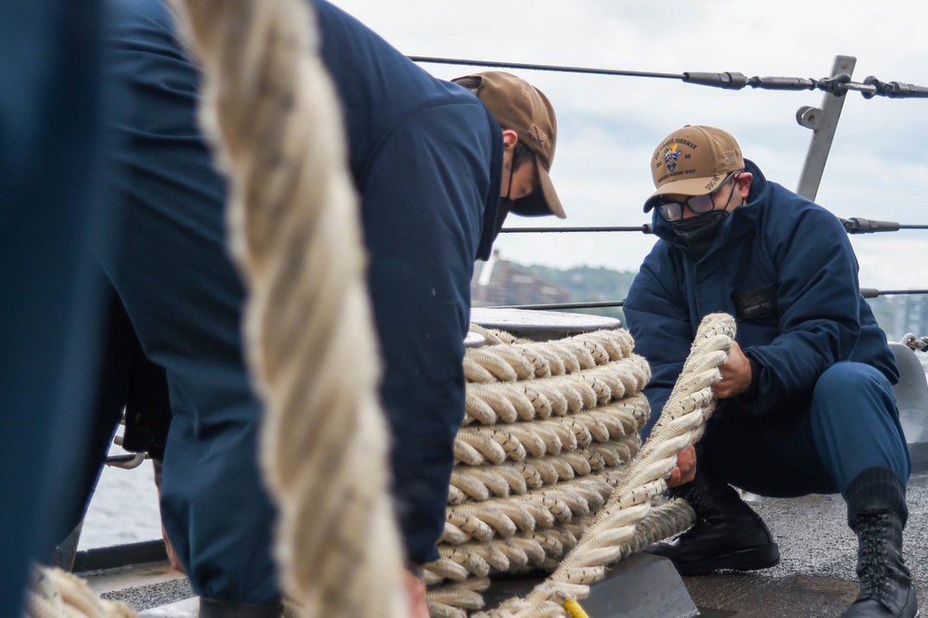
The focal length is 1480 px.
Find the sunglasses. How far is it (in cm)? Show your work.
Location: (692, 202)
Opposite edges: (660, 212), (739, 174)
Apparent size = √((739 - 660)² + (212 - 174)²) = 88 px
Physical size ≈ 18.6 cm
Distance = focal length · physical size / apparent size = 1480 · 18.6 / 88 = 312.8 cm
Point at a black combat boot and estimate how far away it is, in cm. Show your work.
Location: (880, 546)
Opposite edges: (872, 468), (885, 616)
Apparent size = √((885 - 872)² + (616 - 468)²) = 149 px
Physical size ≈ 26.6 cm
Distance = focal length · physical size / apparent size = 1480 · 26.6 / 149 = 264.2 cm
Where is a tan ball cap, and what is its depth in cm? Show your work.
Location: (530, 132)
Opposite edges: (502, 72), (560, 217)
Apparent size = √((560 - 502)² + (217 - 72)²) = 156 px
Physical size ≈ 26.5 cm
Distance = focal length · physical size / apparent size = 1480 · 26.5 / 156 = 251.4 cm
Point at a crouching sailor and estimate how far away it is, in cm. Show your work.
Location: (769, 367)
Opposite edges: (691, 126), (858, 616)
Apparent size = √((858 - 691)² + (616 - 126)²) = 518 px
Physical size ≈ 104.2 cm
Distance = focal length · physical size / apparent size = 1480 · 104.2 / 518 = 297.7 cm
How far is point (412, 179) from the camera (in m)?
1.992
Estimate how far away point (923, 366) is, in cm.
388.0
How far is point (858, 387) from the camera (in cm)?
275.3
